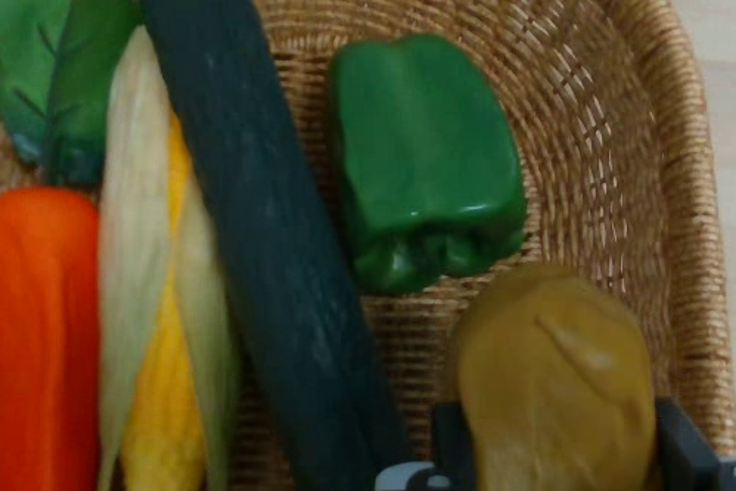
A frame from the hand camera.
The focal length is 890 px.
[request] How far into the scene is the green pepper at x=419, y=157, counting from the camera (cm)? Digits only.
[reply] 28.5
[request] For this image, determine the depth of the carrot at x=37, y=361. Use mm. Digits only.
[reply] 293
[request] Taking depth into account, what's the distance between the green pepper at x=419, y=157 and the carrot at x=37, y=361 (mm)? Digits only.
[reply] 141
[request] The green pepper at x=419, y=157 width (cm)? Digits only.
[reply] 5.9
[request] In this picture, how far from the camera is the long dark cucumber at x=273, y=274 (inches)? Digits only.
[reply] 10.7
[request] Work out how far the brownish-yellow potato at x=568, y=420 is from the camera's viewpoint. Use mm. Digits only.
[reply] 181
